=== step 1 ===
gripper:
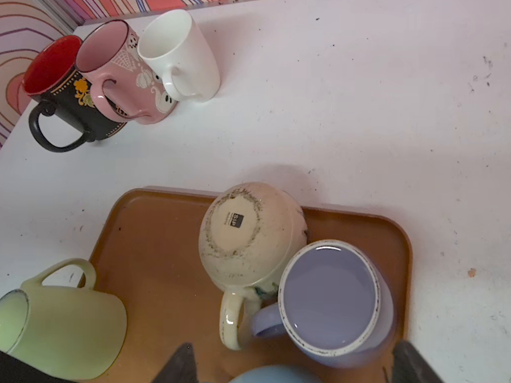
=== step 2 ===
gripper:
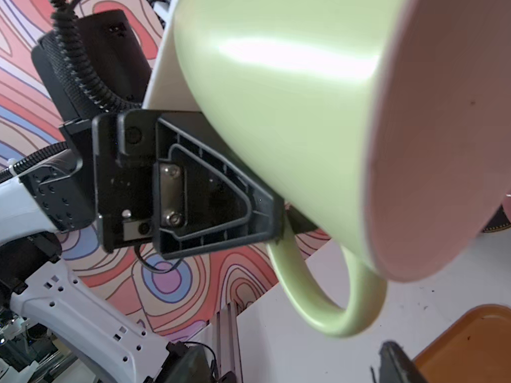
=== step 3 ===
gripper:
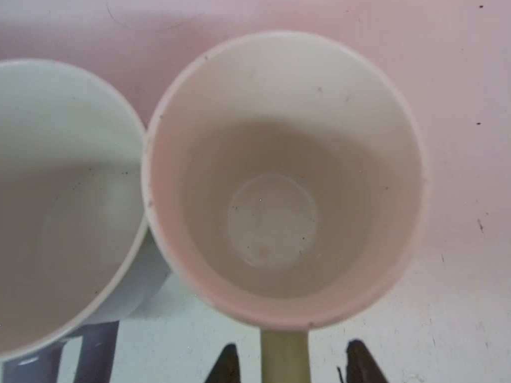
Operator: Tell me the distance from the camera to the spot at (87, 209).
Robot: 19.7 cm
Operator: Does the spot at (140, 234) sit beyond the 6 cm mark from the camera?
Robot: Yes
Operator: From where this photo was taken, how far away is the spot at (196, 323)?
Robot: 18.4 cm
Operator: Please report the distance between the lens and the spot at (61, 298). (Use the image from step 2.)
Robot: 45.7 cm
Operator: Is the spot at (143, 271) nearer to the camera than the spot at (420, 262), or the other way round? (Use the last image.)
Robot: The spot at (143, 271)
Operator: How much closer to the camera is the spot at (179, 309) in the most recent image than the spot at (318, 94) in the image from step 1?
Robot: 24.5 cm
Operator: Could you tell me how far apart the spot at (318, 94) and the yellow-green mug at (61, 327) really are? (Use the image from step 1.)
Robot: 36.8 cm
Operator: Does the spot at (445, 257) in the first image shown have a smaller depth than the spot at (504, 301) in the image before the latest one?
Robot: Yes
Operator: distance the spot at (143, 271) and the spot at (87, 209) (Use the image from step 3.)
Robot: 9.4 cm
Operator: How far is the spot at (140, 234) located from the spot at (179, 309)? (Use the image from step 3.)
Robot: 9.0 cm
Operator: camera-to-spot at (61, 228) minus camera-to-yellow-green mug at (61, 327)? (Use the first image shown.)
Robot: 17.7 cm
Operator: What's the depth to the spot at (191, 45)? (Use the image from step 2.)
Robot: 10.4 cm
